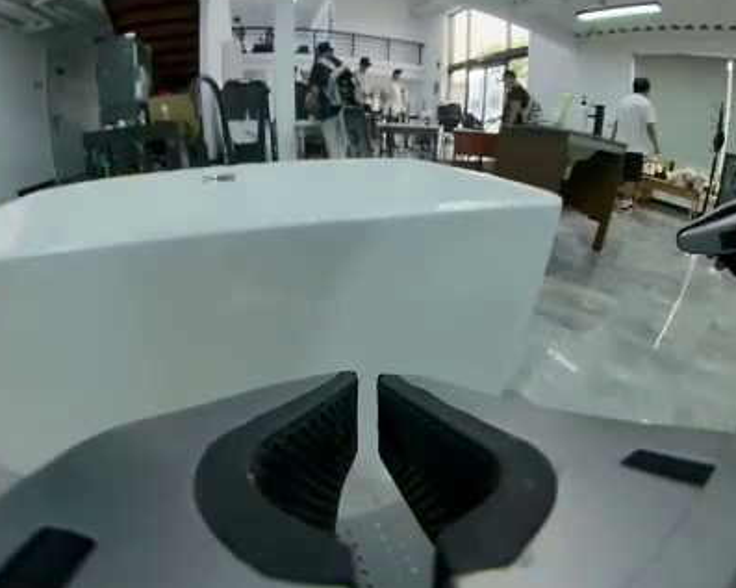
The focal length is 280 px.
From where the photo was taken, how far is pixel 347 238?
35.8cm

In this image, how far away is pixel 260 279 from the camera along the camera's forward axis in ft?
1.145

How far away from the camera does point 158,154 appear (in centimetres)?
252.3

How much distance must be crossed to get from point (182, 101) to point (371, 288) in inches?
129.86

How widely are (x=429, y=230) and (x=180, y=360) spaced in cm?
41.0

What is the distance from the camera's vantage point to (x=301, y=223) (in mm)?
329

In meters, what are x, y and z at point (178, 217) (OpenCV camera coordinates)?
(-0.624, -0.229, 0.798)

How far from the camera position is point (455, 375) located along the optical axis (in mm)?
598

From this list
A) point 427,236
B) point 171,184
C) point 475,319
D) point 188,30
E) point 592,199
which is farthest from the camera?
point 188,30

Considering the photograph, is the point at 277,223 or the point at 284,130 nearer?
the point at 277,223

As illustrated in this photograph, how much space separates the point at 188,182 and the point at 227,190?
0.431ft

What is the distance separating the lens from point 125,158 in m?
2.257

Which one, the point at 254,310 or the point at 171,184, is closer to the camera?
the point at 254,310

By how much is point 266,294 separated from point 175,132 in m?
2.832

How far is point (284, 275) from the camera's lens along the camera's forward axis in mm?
357

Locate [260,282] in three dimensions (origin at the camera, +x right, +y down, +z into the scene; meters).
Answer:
(-0.139, -0.012, 0.351)

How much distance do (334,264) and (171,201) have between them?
0.762 metres

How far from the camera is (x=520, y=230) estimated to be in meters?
0.464

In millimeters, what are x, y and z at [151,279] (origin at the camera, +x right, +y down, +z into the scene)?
(-270, -9, 302)

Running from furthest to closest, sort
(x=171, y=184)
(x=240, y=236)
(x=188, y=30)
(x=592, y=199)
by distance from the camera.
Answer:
(x=188, y=30)
(x=592, y=199)
(x=171, y=184)
(x=240, y=236)

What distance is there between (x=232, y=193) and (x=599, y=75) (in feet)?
20.799

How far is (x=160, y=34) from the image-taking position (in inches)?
88.14

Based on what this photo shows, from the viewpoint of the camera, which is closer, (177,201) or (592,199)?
(177,201)
